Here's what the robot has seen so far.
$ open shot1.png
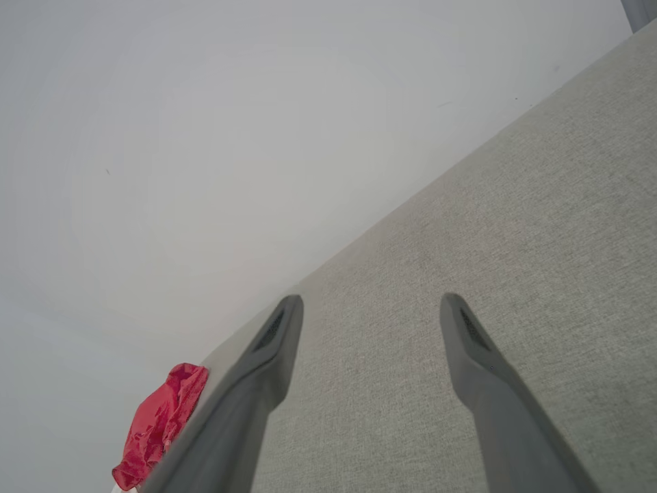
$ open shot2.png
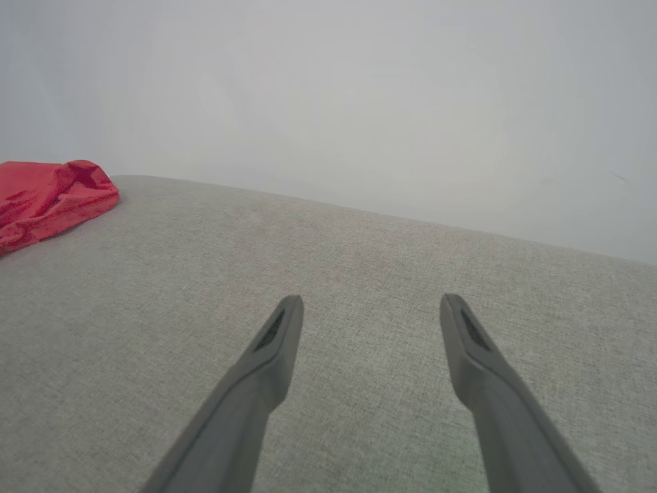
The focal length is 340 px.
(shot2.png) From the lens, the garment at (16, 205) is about 371 mm away.
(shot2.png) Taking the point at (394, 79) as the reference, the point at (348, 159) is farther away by 96 mm.
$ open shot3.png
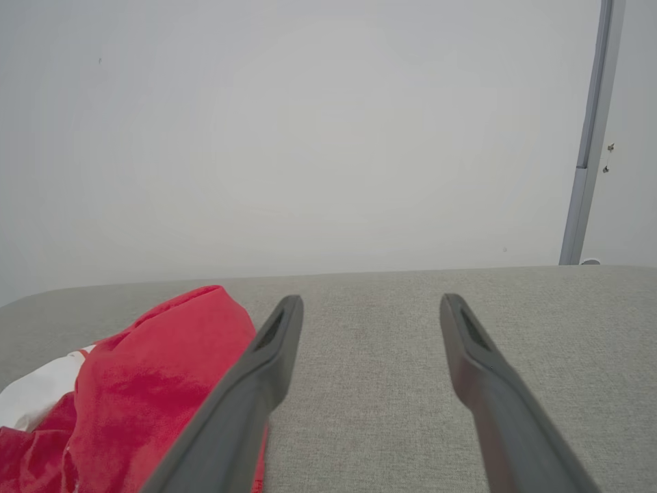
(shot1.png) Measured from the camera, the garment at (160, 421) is 532 mm away.
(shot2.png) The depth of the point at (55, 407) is 197 mm.
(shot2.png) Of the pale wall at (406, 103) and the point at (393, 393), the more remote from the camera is the pale wall at (406, 103).
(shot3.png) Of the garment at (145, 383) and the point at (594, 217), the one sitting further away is the point at (594, 217).
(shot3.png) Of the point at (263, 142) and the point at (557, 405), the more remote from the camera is the point at (263, 142).
